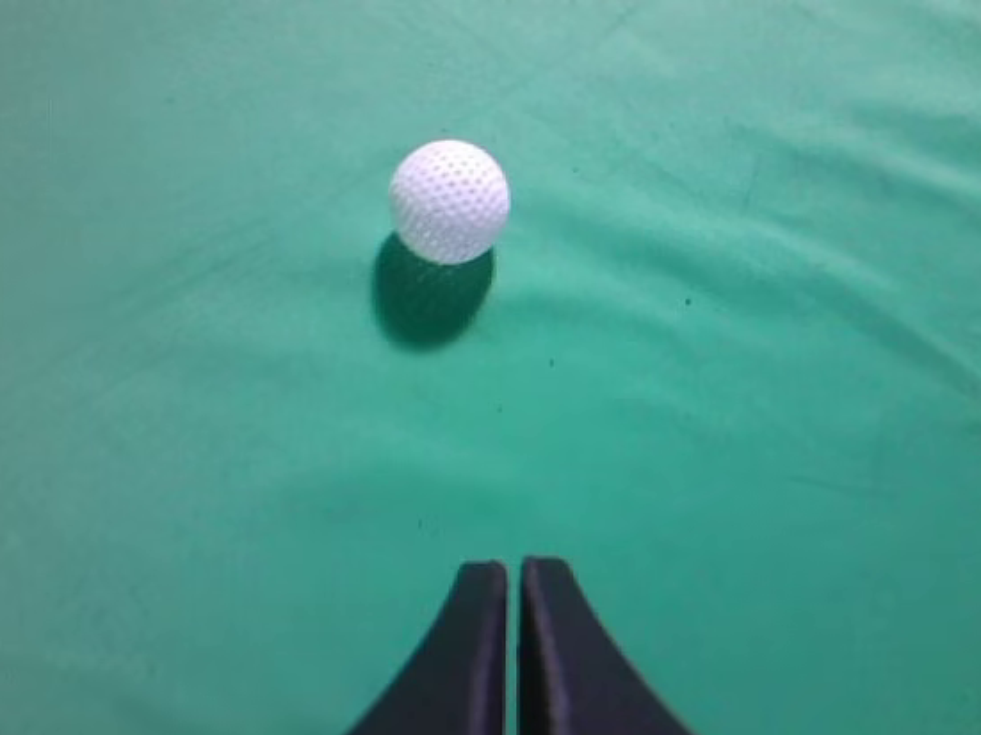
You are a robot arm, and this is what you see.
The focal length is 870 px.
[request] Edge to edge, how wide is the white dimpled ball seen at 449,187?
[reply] Approximately 38 mm
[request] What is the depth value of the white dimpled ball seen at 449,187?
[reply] Approximately 272 mm
